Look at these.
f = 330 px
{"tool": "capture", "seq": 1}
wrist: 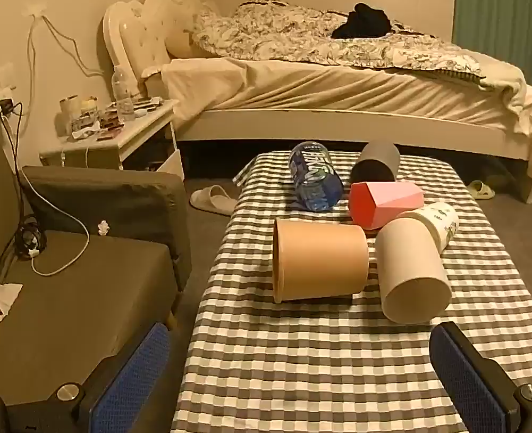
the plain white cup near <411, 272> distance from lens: 0.271 meters
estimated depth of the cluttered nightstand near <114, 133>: 0.975 meters
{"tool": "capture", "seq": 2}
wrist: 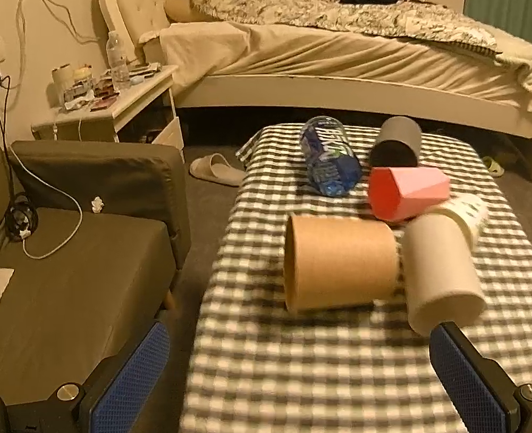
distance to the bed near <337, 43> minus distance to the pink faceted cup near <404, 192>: 0.787 meters
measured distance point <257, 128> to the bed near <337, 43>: 0.664 meters
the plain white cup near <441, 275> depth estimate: 0.233 meters
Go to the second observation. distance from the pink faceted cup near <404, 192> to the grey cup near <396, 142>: 0.099 meters
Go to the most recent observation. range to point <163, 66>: 1.257 meters
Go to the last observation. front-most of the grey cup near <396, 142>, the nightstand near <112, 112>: the grey cup
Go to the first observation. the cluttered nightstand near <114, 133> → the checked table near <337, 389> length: 1.010 meters
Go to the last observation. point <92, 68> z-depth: 1.160 meters
